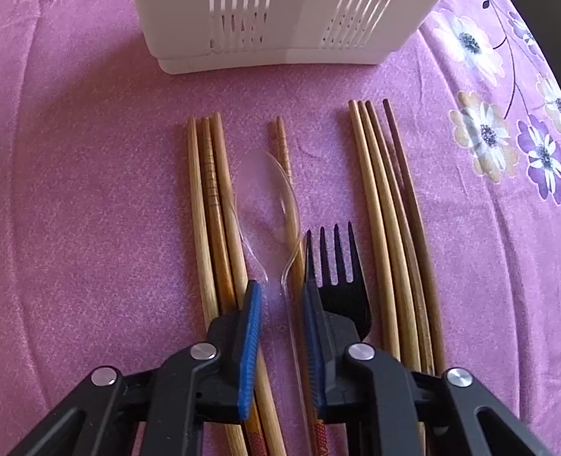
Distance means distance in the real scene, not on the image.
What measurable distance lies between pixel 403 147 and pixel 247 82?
89 millimetres

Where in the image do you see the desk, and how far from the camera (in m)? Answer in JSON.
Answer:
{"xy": [23, 183], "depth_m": 0.124}

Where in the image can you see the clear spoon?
(277, 204)

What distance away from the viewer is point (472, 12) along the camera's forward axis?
0.649 ft

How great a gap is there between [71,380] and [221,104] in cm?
15.3

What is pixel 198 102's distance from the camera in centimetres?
14.5

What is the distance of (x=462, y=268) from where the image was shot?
15.3cm

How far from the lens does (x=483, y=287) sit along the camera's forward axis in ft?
0.504

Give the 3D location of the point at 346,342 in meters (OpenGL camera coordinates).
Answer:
(0.019, -0.032, -0.085)

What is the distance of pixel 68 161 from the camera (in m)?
0.130

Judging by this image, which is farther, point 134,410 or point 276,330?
point 276,330

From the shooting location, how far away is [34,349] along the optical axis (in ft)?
0.371

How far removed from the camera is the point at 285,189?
0.144m

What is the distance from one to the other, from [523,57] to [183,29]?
29.2 cm

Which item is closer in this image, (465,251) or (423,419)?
(423,419)

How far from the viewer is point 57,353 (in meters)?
0.115

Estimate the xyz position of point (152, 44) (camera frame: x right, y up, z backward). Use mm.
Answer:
(-57, 81, -117)

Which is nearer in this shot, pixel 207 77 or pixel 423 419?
pixel 423 419

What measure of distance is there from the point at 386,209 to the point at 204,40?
114 mm
